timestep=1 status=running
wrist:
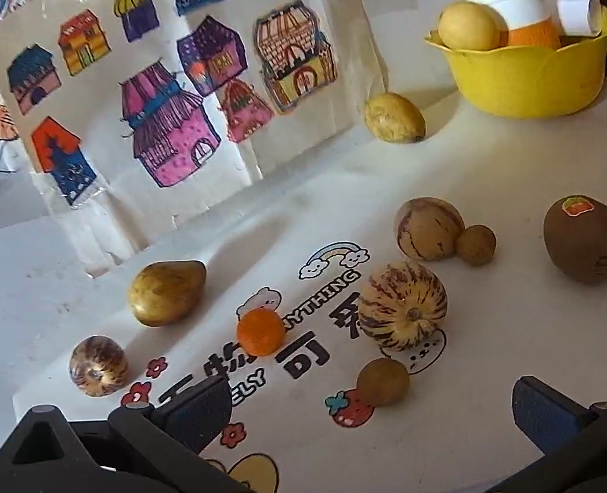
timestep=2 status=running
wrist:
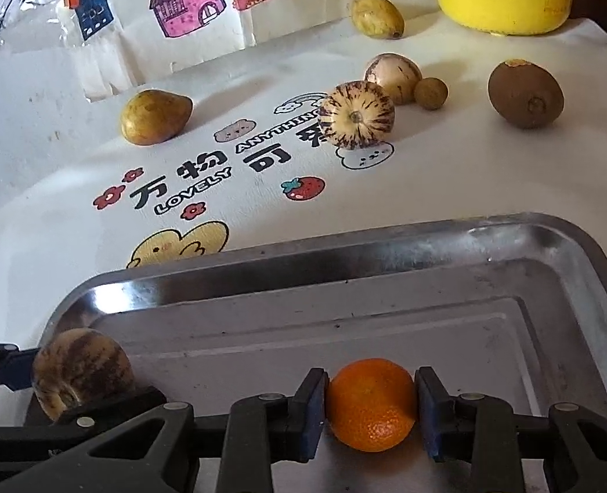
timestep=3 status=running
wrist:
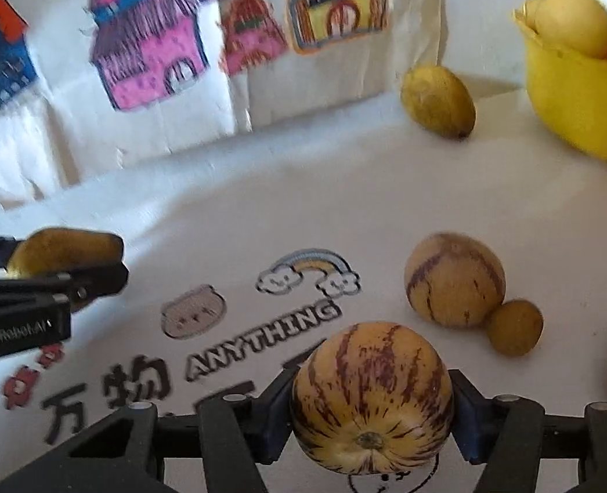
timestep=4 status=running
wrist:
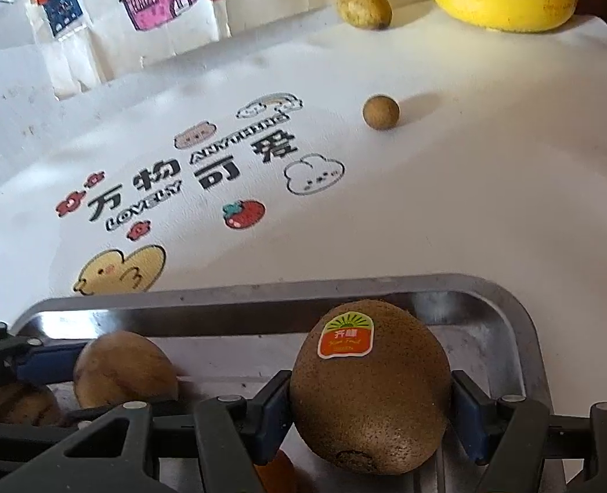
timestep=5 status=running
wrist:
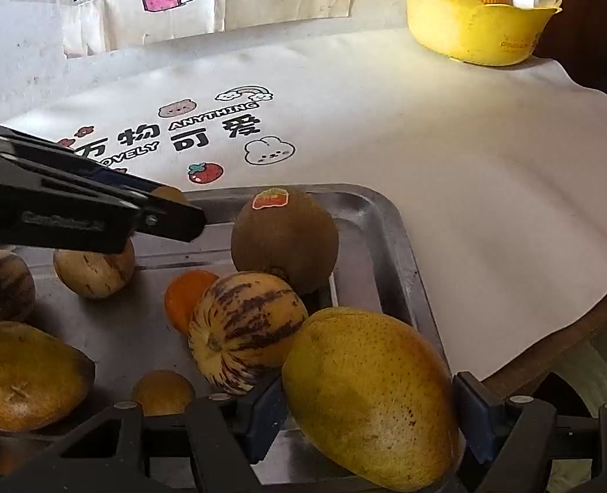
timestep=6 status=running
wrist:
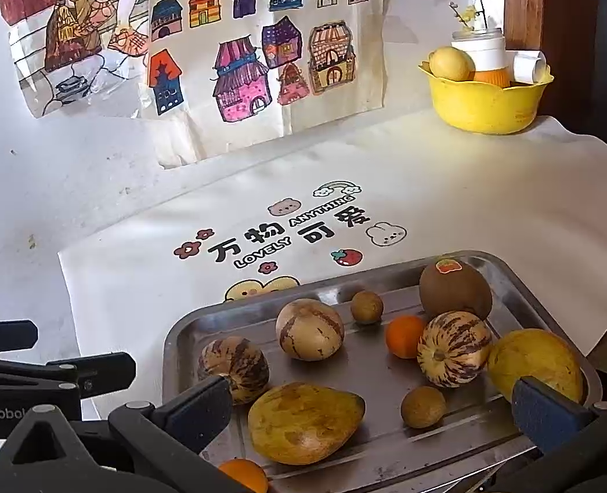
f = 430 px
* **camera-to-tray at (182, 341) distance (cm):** 35.5
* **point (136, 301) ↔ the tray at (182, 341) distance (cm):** 10.2
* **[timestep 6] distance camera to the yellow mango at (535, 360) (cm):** 23.0
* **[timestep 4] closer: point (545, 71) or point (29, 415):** point (29, 415)
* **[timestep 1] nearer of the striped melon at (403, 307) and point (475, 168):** striped melon at (403, 307)
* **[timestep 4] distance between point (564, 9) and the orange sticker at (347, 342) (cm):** 45.3
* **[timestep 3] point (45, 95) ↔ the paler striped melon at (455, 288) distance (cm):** 28.7
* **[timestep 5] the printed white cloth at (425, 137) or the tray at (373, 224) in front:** tray
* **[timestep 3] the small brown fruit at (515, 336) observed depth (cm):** 18.1
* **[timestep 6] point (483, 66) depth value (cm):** 56.7
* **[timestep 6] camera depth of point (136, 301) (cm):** 42.6
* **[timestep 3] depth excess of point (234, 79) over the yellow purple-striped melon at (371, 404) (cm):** 18.9
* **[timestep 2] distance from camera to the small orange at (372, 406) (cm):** 12.4
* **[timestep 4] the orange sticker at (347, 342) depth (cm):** 11.9
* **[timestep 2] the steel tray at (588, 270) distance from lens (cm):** 16.8
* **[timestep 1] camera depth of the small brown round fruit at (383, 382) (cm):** 22.6
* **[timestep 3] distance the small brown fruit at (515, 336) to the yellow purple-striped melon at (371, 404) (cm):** 11.2
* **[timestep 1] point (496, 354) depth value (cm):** 23.0
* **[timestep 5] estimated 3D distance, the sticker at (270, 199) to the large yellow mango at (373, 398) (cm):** 13.3
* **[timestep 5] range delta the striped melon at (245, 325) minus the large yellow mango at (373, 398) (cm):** 6.3
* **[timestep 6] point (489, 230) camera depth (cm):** 43.4
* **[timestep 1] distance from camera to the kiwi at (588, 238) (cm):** 21.6
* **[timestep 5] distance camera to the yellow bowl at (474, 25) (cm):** 42.0
